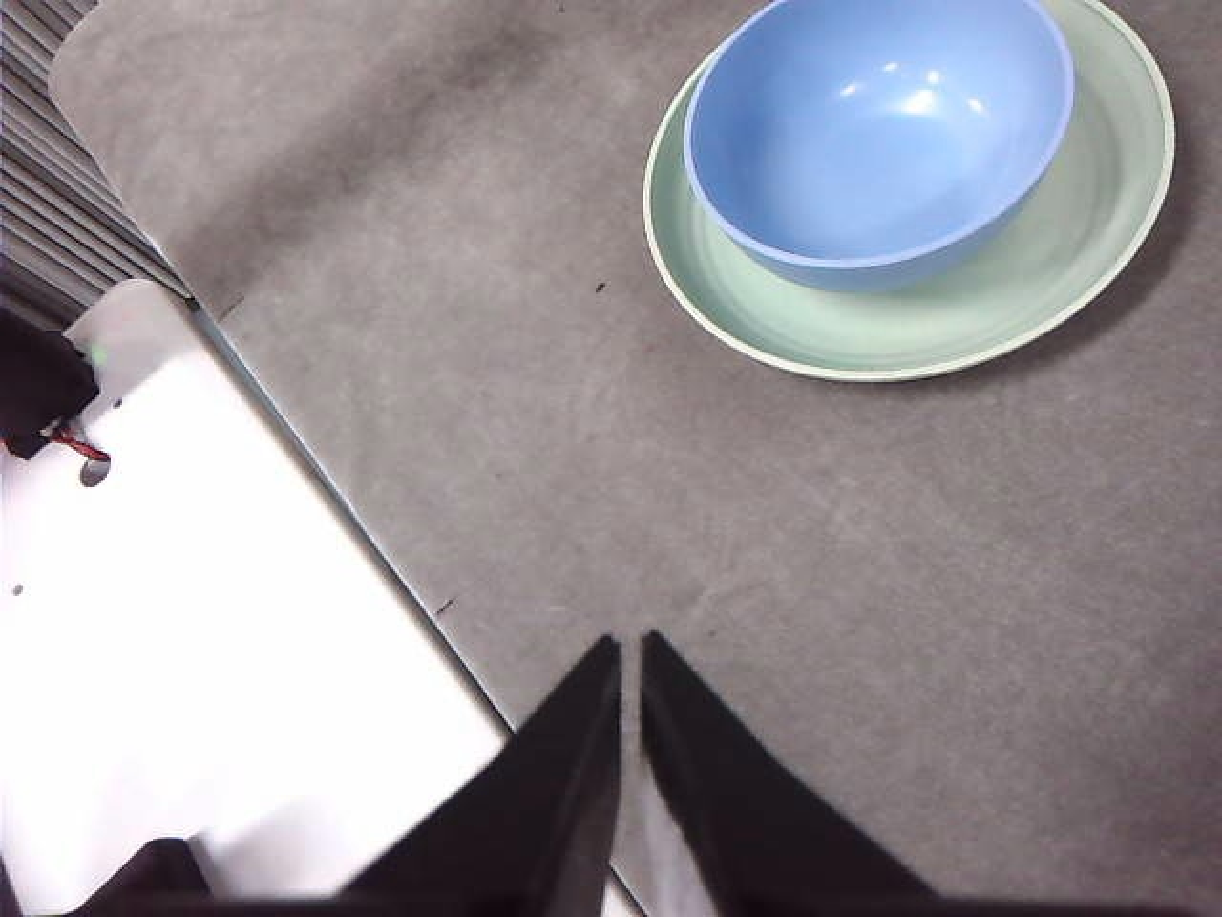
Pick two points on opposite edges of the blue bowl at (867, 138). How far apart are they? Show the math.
Real size ≈ 13.0 cm
Edge pixels: (686, 146), (1058, 146)
Size in the image = 1058 - 686 = 372 px
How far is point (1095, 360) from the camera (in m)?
0.313
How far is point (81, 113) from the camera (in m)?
0.574
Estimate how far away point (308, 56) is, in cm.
52.0
